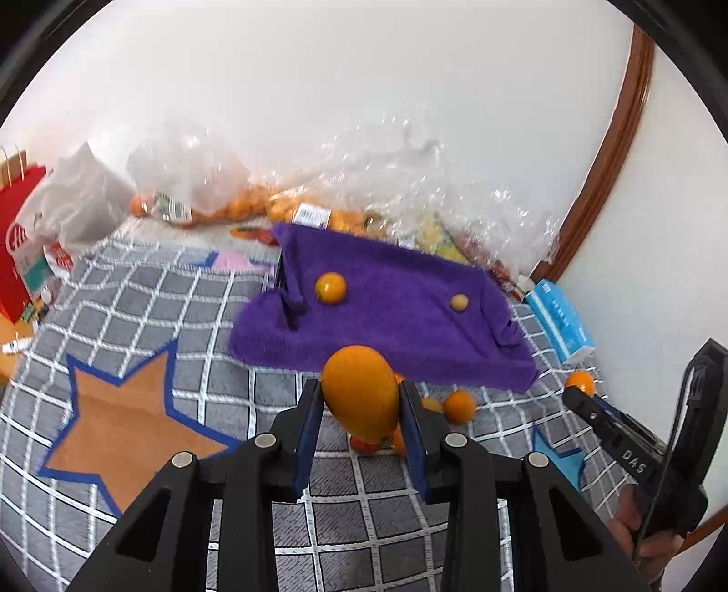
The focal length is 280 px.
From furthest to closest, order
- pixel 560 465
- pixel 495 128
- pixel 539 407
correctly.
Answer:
1. pixel 495 128
2. pixel 539 407
3. pixel 560 465

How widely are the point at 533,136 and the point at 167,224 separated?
71.8 centimetres

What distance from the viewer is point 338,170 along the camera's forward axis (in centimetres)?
39.9

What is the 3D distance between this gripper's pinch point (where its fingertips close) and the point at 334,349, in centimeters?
11.1

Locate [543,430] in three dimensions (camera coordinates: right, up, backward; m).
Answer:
(0.230, -0.143, -0.274)

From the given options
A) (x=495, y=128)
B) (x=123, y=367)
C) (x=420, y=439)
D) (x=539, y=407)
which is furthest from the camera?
(x=495, y=128)

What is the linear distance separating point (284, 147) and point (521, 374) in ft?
1.67

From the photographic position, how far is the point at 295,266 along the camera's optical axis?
1.055 feet

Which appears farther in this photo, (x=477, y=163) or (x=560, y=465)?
(x=477, y=163)

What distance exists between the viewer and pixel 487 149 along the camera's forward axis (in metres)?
0.45

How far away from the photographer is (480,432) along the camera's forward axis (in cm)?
25.5

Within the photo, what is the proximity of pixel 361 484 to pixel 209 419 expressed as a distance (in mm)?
128

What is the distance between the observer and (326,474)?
0.19m

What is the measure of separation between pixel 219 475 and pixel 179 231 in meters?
0.39

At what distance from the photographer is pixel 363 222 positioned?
447 millimetres

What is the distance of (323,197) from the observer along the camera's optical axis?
0.42 metres

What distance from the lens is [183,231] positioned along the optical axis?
337 mm

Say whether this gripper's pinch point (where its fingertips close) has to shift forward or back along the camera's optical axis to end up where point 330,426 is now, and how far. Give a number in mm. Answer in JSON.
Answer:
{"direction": "forward", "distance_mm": 88}

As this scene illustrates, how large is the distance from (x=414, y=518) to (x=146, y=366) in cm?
25.4

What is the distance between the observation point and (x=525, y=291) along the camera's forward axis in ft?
1.83

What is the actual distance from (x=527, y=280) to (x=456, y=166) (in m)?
0.35

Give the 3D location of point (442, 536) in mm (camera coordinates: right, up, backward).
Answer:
(65, -171, -161)

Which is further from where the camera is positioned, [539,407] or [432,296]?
[432,296]

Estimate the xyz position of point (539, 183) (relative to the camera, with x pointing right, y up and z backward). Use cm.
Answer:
(42.5, 31.2, -50.4)

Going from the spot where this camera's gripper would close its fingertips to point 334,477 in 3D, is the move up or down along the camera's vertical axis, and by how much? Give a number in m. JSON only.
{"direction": "down", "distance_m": 0.086}

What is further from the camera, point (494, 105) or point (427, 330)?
point (494, 105)

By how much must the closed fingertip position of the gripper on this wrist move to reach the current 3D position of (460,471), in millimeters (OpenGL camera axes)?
(26, -5, 70)
